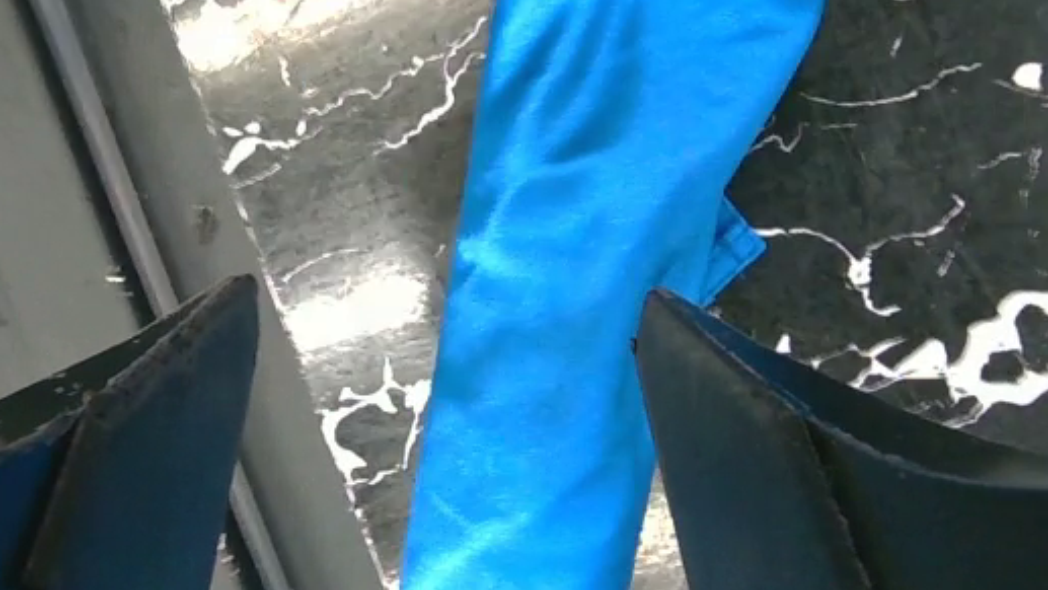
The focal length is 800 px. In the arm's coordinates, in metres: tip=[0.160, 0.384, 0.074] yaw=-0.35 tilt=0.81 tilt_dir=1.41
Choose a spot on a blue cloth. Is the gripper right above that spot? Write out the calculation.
Blue cloth: at (645, 55)
Going straight down, the gripper lands at: (469, 275)
Gap right in the picture ≈ 0.039 m
Gap up in the picture ≈ 0.048 m
Picture right, in the arm's axes = (cos(yaw), sin(yaw)) = (cos(-0.35), sin(-0.35)) = (0.939, -0.343)
Picture up, in the arm's axes = (-sin(yaw), cos(yaw)) = (0.343, 0.939)
Move = gap right * picture right + gap up * picture up = 0.039 * (0.939, -0.343) + 0.048 * (0.343, 0.939) = (0.053, 0.032) m
Goal = tip + move = (0.160, 0.384) + (0.053, 0.032) = (0.213, 0.416) m
Length of the move = sqrt(0.053^2 + 0.032^2) = 0.062 m
Lined up (within 0.02 m)? 0.062 >= 0.02, so no
